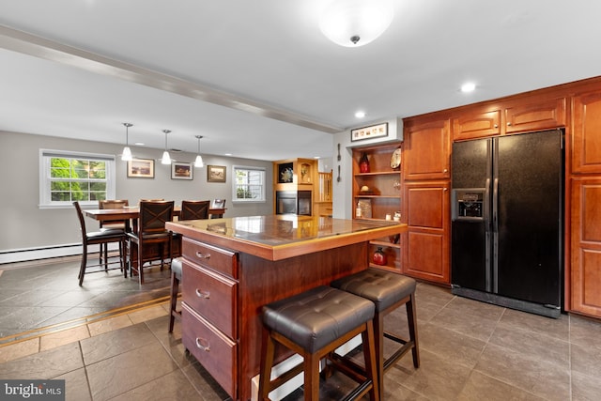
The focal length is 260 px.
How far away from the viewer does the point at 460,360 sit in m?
1.88

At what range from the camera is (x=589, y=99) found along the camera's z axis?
8.20 feet

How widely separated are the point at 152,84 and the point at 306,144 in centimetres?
364

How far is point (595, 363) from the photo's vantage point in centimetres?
186

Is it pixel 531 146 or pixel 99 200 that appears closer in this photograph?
pixel 531 146

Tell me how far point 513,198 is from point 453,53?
1.66 m

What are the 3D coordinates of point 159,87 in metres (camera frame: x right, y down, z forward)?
(-1.31, -1.05, 2.45)

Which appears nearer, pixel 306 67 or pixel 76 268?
pixel 306 67

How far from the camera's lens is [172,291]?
2.12 metres

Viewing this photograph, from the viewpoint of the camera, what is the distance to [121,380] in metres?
1.65

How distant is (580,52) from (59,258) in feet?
24.3

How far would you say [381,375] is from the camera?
1410mm

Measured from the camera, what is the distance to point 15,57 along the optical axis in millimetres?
2090

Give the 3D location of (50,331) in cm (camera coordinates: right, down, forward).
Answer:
(-210, 110, 222)

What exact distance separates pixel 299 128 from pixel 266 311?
11.6 ft

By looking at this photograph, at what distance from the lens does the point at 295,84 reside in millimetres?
2668

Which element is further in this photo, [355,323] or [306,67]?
[306,67]

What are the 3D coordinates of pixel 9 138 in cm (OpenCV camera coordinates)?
(-494, -105, 448)

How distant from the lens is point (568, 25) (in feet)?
5.59

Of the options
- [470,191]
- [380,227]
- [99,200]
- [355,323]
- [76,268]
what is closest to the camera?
[355,323]

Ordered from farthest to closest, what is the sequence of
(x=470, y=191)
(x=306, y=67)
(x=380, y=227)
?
(x=470, y=191), (x=306, y=67), (x=380, y=227)

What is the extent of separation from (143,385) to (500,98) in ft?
13.5

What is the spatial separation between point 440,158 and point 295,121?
1977 mm
